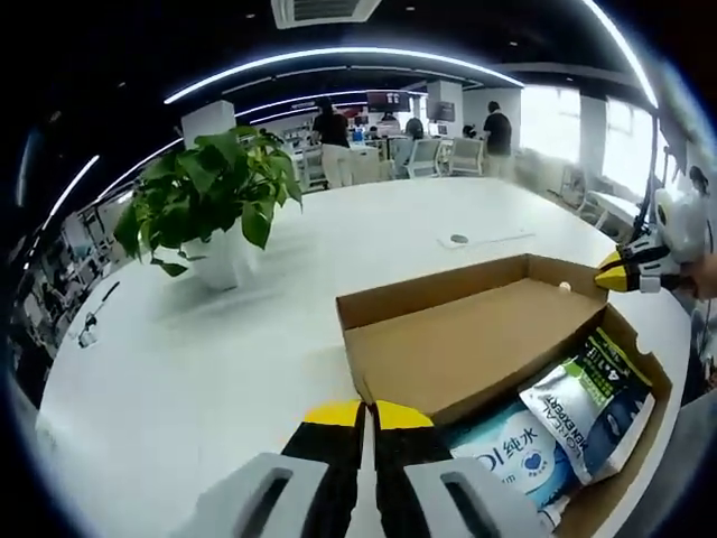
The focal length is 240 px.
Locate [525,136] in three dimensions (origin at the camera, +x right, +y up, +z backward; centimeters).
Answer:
(313.8, 313.9, -318.3)

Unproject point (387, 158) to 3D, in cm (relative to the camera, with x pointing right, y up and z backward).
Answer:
(23.0, 179.9, -281.3)

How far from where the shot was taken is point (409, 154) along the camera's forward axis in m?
2.151

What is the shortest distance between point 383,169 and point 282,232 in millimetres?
2575

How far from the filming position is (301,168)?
2.676m

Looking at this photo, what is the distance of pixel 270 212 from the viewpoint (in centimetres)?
34.7

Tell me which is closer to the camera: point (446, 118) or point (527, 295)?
point (527, 295)

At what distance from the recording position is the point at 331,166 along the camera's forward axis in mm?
2387

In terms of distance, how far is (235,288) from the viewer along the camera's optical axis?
0.405m

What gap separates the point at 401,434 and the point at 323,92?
6.273 metres

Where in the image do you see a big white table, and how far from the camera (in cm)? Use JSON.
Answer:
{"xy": [224, 370], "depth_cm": 26.1}

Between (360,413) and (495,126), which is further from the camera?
(495,126)

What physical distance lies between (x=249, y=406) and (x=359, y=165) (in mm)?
2869

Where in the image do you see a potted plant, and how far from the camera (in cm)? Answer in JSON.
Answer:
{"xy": [207, 202], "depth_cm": 26.1}

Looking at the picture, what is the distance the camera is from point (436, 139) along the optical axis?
6.897 feet

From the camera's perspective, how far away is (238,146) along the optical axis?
0.257m

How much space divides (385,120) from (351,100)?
2.682m

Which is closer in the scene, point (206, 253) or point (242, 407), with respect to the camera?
point (242, 407)

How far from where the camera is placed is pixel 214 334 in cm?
31.2
